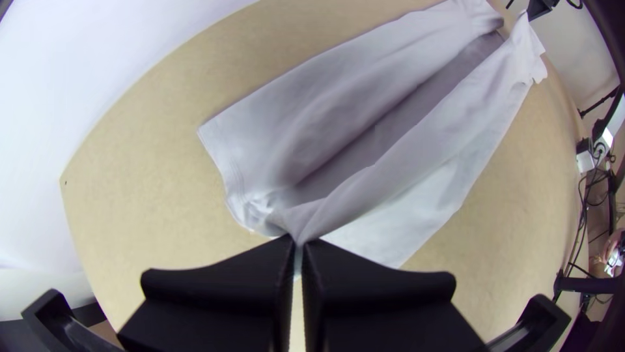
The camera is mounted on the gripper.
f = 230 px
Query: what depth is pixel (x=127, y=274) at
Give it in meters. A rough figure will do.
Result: About 0.19 meters.
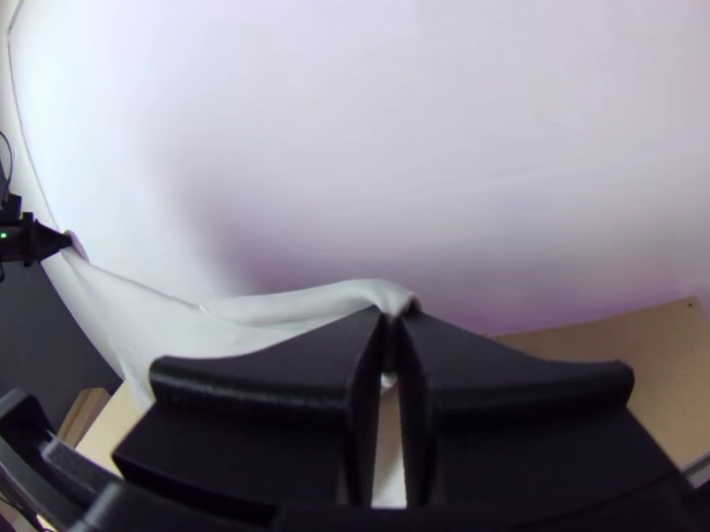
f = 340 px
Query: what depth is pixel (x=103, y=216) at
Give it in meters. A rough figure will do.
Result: About 0.65 meters.
